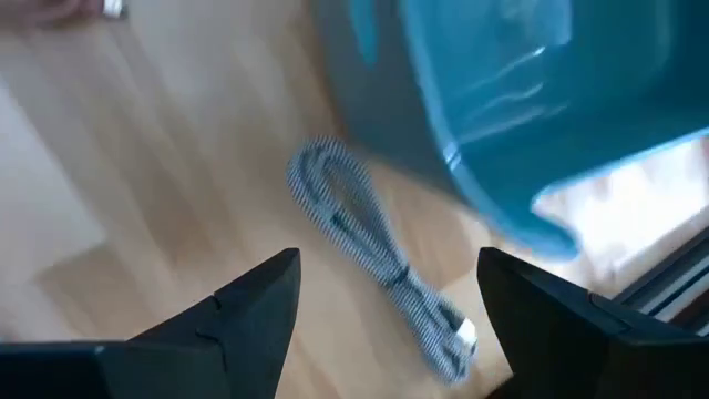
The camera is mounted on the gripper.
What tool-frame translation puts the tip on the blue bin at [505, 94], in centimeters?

To get to the blue bin: 7.4 centimetres to the right, 3.9 centimetres up and 12.5 centimetres forward.

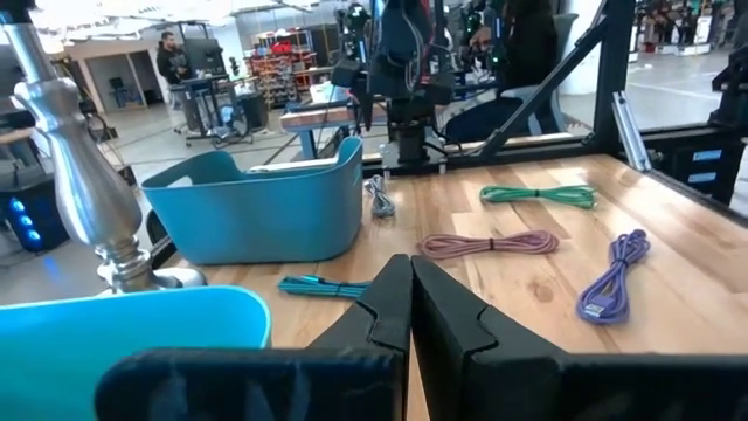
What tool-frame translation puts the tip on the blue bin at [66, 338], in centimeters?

To get to the blue bin at [66, 338]: 20.7 centimetres to the left, 10.0 centimetres down and 9.9 centimetres forward.

